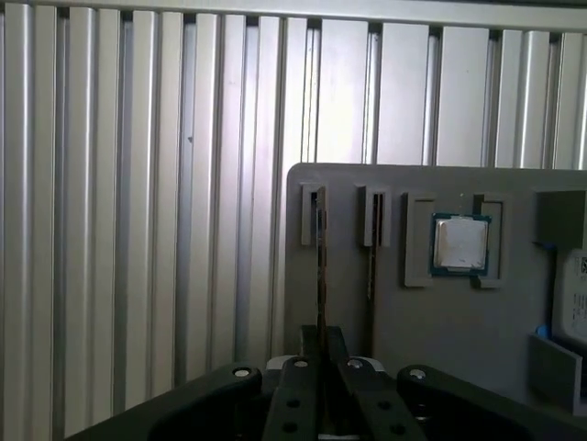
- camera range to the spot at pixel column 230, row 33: 22.8 cm
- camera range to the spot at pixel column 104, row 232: 23.3 cm
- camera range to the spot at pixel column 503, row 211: 21.7 cm
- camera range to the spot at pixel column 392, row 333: 22.9 cm
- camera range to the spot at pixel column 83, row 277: 23.4 cm
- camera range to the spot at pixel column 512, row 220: 22.6 cm
